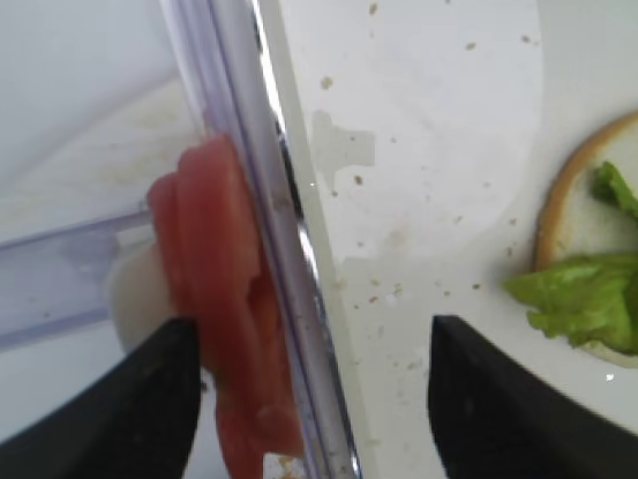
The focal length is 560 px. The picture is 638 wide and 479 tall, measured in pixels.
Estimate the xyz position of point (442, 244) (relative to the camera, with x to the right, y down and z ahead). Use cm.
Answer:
(4.4, 0.2, 20.0)

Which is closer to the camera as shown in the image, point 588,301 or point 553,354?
point 588,301

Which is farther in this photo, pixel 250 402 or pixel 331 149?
pixel 331 149

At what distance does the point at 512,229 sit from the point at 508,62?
57mm

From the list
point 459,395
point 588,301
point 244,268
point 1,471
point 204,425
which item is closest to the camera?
point 1,471

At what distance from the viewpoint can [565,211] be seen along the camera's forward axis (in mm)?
190

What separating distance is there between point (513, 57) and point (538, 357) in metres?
0.114

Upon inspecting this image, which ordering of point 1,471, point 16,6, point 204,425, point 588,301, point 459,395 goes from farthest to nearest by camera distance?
point 204,425 → point 588,301 → point 16,6 → point 459,395 → point 1,471

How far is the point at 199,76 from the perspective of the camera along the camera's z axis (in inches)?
6.68

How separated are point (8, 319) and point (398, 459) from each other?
15.4cm

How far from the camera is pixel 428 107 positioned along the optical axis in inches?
7.20

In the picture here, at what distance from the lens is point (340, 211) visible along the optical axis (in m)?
0.190

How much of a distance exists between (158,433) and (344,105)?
0.118 meters

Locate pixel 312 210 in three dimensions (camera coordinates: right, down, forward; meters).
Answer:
(-0.002, -0.010, 0.188)

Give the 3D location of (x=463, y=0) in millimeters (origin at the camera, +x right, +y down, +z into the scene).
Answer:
(44, -73, 173)

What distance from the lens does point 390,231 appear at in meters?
0.196

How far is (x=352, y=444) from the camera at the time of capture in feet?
0.735

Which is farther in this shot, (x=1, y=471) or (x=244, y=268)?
(x=244, y=268)

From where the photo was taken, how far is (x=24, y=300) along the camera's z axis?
18.4 cm

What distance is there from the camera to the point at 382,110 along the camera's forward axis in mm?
181

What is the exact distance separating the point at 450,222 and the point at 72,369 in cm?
14.0

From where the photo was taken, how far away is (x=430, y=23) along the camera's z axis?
0.174 meters

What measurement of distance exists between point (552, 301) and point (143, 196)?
0.441 feet
